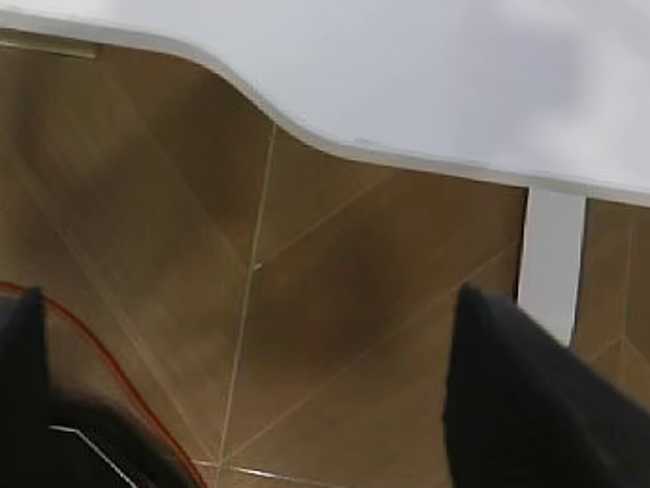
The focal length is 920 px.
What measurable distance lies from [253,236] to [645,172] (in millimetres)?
817

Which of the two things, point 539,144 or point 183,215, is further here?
point 183,215

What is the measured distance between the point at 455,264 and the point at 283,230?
0.202m

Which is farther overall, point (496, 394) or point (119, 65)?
point (119, 65)

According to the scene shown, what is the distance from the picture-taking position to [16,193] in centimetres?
105.0

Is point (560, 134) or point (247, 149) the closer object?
point (560, 134)

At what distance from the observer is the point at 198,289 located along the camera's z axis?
105.9 cm

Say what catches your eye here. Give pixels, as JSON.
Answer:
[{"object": "cable", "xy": [191, 466]}]

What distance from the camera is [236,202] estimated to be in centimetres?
107.8

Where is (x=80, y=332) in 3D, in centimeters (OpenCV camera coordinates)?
(-27.6, 10.0, 103.8)

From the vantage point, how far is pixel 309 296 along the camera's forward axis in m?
1.071

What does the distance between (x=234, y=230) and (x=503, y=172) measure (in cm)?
81.2

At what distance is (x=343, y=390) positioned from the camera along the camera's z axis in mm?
1058

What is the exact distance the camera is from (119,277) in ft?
3.447

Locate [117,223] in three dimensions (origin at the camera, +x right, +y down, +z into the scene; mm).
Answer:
(-240, -23, 1059)

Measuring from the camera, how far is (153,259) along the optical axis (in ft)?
3.472

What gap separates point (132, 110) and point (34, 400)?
0.998m

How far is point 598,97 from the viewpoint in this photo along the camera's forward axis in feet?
0.916
